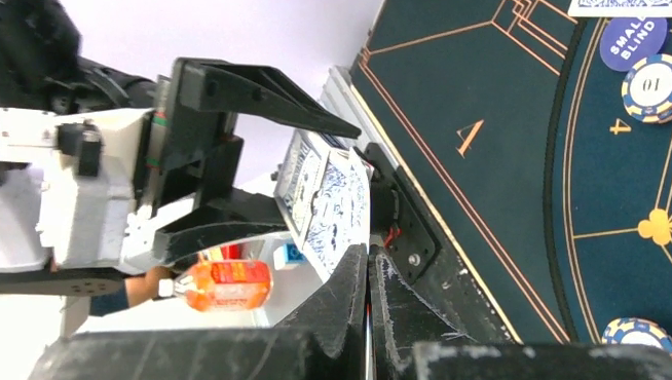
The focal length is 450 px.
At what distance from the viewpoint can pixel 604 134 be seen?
0.320 m

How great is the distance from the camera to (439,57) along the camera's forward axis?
1.660 feet

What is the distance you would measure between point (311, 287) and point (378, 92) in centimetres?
34.3

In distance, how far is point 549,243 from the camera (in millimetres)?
355

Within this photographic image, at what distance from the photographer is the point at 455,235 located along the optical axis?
0.462 metres

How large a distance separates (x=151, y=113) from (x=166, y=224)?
6.4 centimetres

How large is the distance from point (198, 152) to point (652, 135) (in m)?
0.299

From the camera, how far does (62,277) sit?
476 millimetres

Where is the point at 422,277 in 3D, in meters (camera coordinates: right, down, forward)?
(0.100, 0.101, 0.503)

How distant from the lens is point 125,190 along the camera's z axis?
7.85 inches

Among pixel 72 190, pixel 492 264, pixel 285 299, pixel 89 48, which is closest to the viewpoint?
pixel 72 190

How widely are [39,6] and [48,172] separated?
0.095 m

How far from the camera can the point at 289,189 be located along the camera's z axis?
0.307 meters

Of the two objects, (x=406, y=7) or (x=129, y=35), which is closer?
(x=406, y=7)

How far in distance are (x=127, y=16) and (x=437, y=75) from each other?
0.409 meters

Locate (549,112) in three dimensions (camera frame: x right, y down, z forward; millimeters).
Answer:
(182, -66, 367)

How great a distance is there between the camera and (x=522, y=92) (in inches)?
15.57

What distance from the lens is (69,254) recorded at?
196 millimetres

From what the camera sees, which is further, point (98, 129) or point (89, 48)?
point (89, 48)

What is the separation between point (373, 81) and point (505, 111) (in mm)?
255

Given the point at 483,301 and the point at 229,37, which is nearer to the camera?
the point at 483,301

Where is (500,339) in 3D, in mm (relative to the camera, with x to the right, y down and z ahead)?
(153, 138, 397)

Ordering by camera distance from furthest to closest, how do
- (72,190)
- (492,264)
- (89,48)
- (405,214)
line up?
(89,48)
(405,214)
(492,264)
(72,190)
